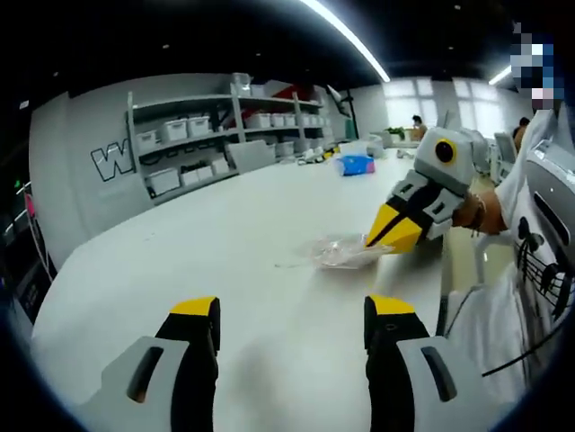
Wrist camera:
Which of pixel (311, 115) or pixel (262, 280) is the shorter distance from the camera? pixel (262, 280)
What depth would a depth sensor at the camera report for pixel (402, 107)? about 4.331 metres
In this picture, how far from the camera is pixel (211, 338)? about 0.076 metres
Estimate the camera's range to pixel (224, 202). about 0.645 metres
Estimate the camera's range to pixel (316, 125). about 4.495 metres
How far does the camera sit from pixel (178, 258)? about 0.306 metres
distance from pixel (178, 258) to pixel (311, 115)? about 4.881 metres
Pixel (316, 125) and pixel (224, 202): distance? about 4.578 metres
